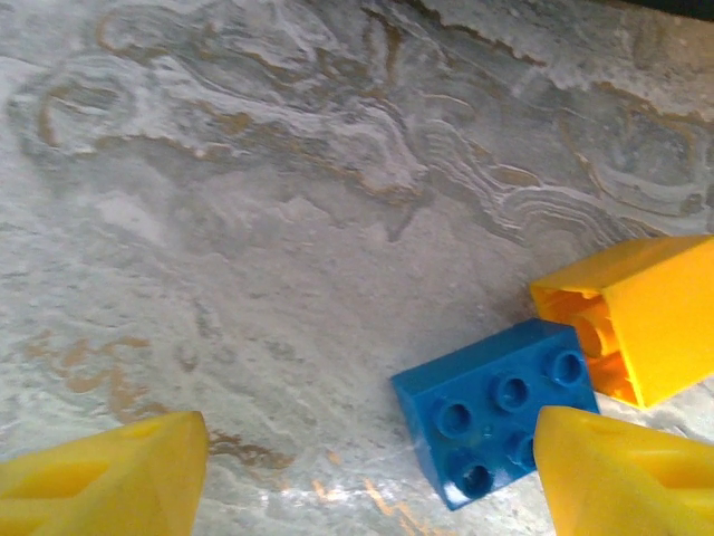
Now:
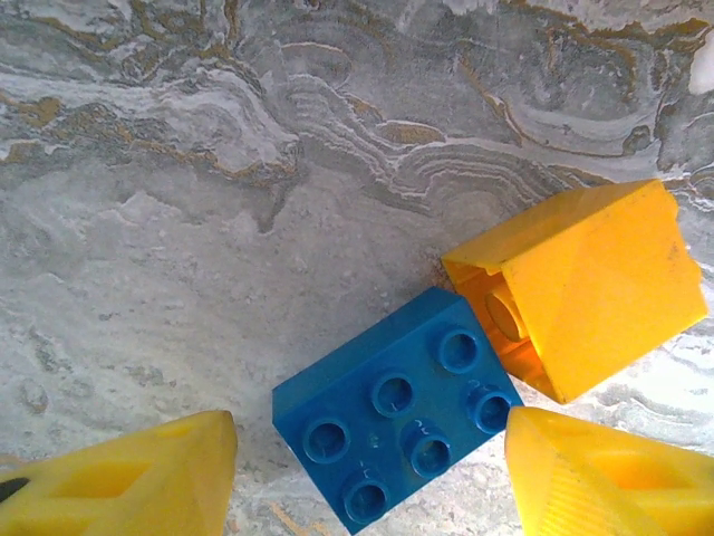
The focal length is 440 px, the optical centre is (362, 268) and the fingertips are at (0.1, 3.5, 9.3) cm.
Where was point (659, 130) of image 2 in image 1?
[710, 198]
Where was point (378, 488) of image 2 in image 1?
[486, 471]
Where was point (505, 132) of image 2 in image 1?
[588, 185]
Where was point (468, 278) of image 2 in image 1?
[556, 301]
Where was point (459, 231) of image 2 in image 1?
[545, 261]
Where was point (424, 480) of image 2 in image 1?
[523, 473]
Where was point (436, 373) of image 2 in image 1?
[545, 383]
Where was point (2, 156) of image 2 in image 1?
[200, 154]
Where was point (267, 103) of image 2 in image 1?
[407, 138]
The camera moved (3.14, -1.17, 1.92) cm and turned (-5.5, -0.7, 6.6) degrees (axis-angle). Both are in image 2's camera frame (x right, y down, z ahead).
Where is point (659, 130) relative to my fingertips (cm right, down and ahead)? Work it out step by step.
In image 1: (710, 198)
Lens distortion: small
Corrected for the turn = (710, 198) rotated by (5.5, 0.7, -6.6) degrees = (714, 111)
Disparity in x = 714 - 659 = 55 px
Pixels from centre = 714 - 362 = 352 px
Depth = (focal length × move right - pixels from centre × move ahead) / disparity = (440 × 3.14 - 352 × 1.92) / 55 = (1381.6 - 675.84) / 55 = 705.76 / 55 = 12.8 cm
Right of the camera ≈ 8.8 cm
Down from the camera ≈ -4.1 cm
From the fingertips = (right, down, depth) - fingertips = (8.8, -4.1, 12.8) - (0.1, 3.5, 9.3) = (8.7, -7.6, 3.5) cm
Would the fingertips close on that exact spot? no
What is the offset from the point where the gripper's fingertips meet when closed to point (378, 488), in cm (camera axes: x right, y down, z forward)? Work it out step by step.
In image 1: (486, 471)
Lens distortion: small
Corrected for the turn = (486, 471) rotated by (5.5, 0.7, -6.6) degrees = (507, 407)
Disparity in x = 507 - 378 = 129 px
Pixels from centre = 507 - 362 = 145 px
Depth = (focal length × move right - pixels from centre × move ahead) / disparity = (440 × 3.14 - 145 × 1.92) / 129 = (1381.6 - 278.4) / 129 = 1103.2 / 129 = 8.6 cm
Right of the camera = (x - centre x) × depth / focal length = (378 - 362) × 8.6 / 440 = 0.3 cm
Down from the camera = (y - centre y) × depth / focal length = (488 - 268) × 8.6 / 440 = 4.3 cm
From the fingertips = (right, down, depth) - fingertips = (0.3, 4.3, 8.6) - (0.1, 3.5, 9.3) = (0.2, 0.8, -0.7) cm
Would the fingertips close on that exact spot? yes
